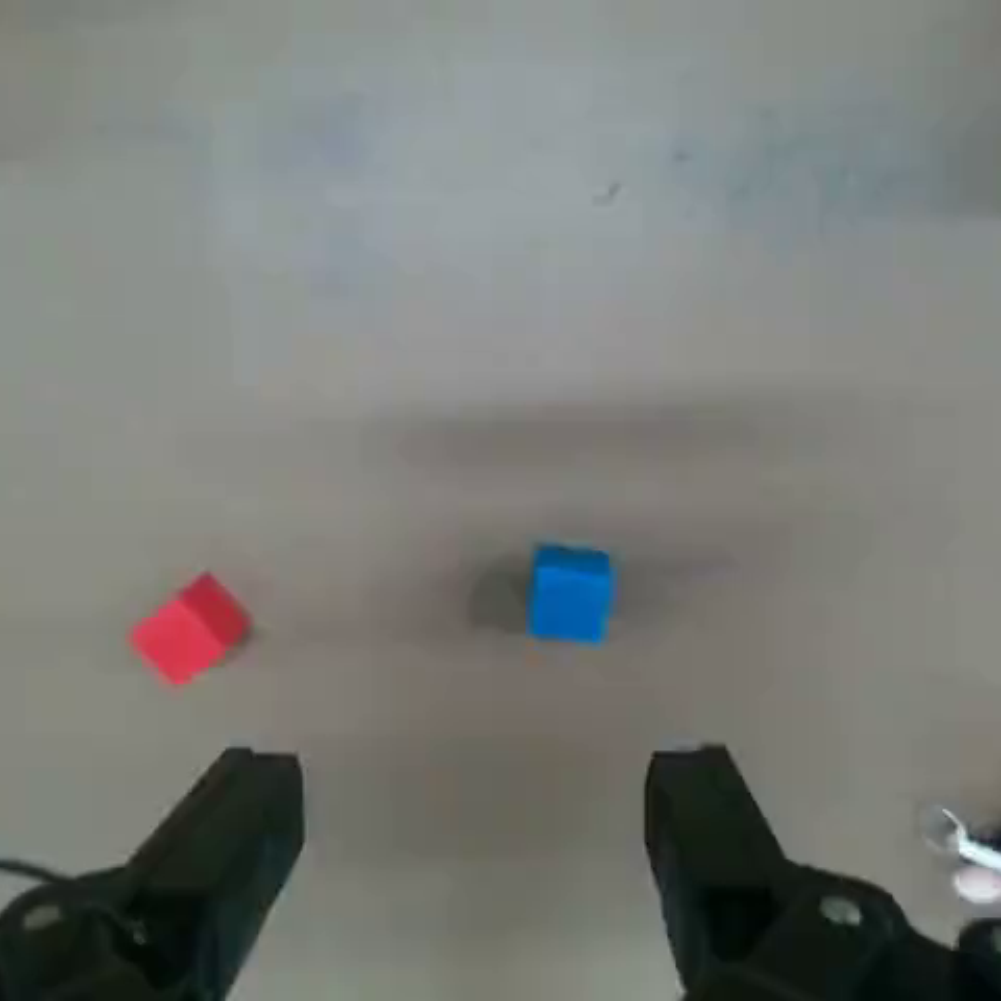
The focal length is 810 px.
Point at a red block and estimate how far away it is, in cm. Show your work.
Position in the image: (188, 630)
Edges: (149, 666), (236, 597)
Size in pixels = sqrt((236 - 149)**2 + (666 - 597)**2) = 111 px
True size ~ 5.1 cm
Depth = focal length * true size / size in pixels = 810 * 5.1 / 111 = 37.2 cm
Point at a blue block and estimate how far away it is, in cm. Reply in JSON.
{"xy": [568, 593], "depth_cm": 37.4}
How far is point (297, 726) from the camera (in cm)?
42.9
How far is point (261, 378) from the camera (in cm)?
38.1
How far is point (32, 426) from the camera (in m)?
0.387
